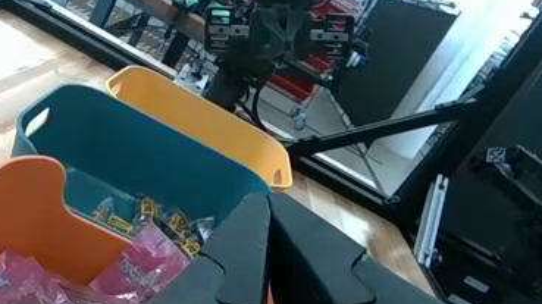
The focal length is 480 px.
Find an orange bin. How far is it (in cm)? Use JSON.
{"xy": [27, 223], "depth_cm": 28.4}
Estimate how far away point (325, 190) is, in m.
0.779
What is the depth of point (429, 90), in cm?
409.8
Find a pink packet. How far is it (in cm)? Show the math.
Position in the image: (152, 263)
Edges: (115, 296), (170, 241)
Size in pixels = √((170 - 115)² + (296 - 241)²) = 78 px
True size ≈ 5.1 cm
Distance = focal length · true size / size in pixels = 480 · 5.1 / 78 = 31.4 cm
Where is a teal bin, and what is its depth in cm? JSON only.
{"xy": [128, 157], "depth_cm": 43.7}
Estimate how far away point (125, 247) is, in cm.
30.9
